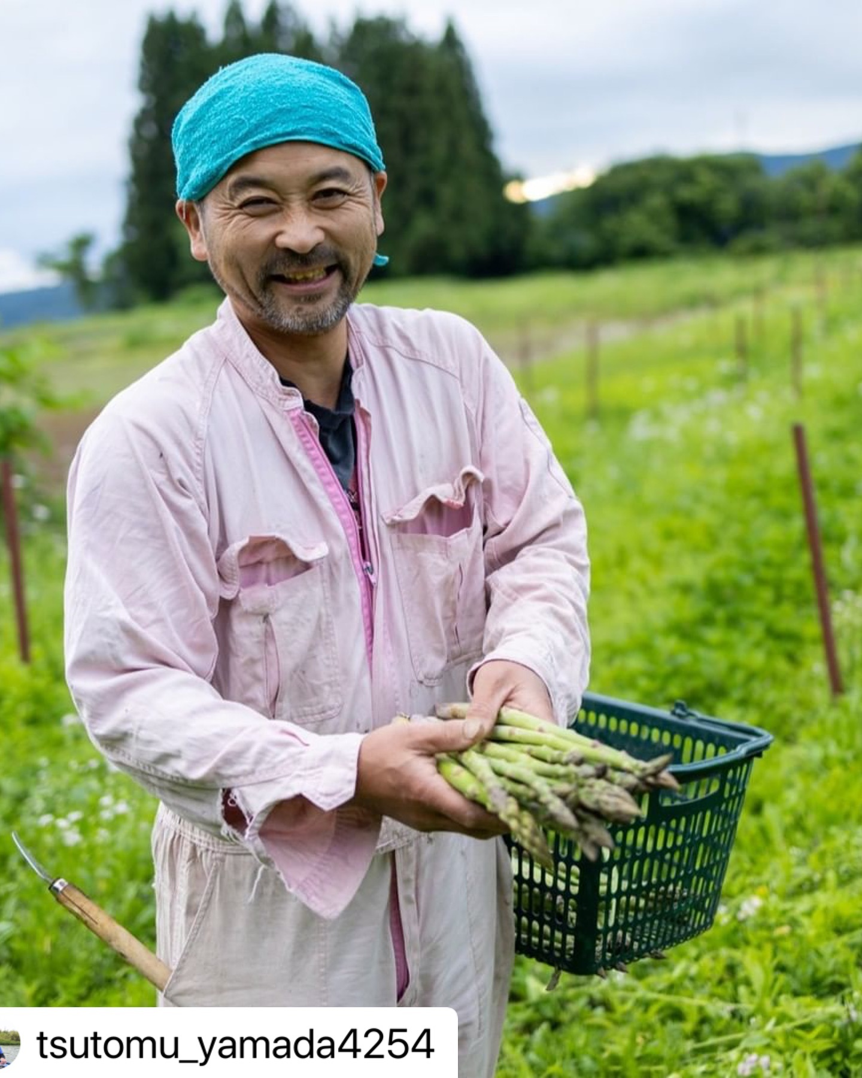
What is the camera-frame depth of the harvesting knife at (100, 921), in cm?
219.7
